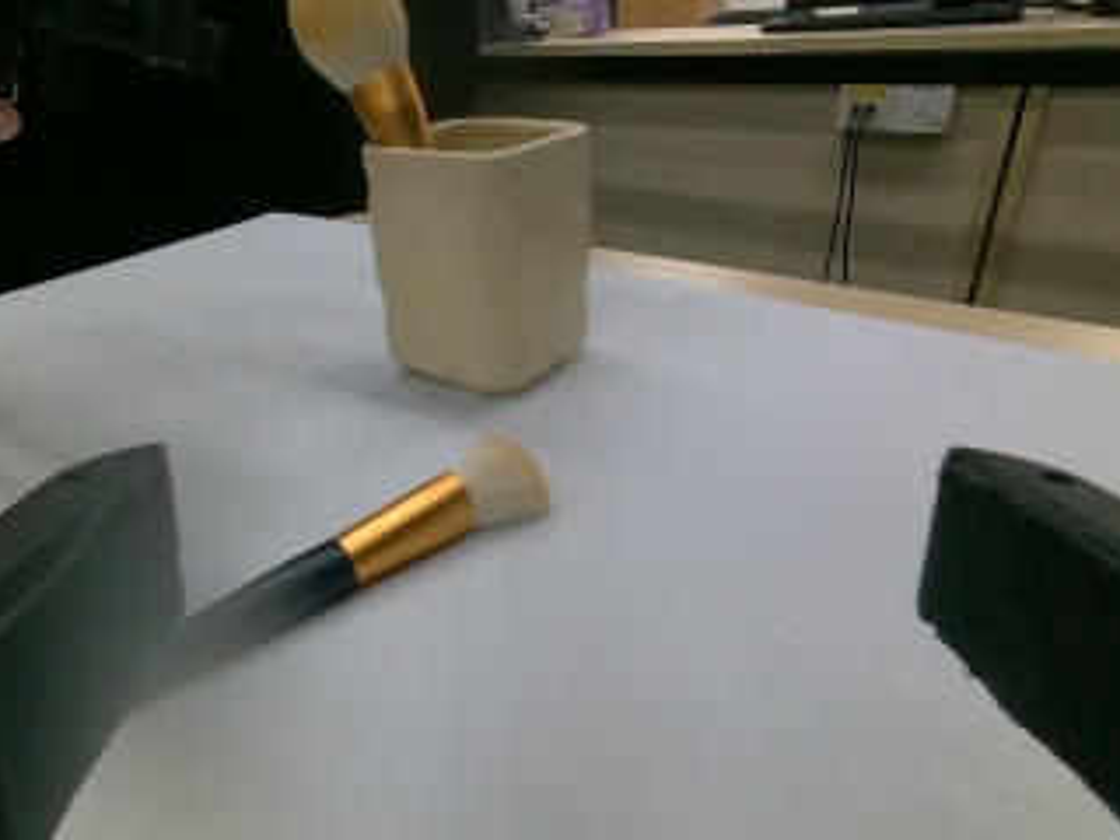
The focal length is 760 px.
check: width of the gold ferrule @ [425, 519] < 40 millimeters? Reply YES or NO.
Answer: YES
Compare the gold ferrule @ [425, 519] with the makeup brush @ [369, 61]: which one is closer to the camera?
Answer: Closer: the gold ferrule
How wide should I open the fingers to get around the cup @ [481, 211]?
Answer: Probably around 97 millimeters.
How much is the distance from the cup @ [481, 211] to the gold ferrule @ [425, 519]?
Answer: Best guess: 128 millimeters.
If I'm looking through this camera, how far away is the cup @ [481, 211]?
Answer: Estimated at 301 millimeters.
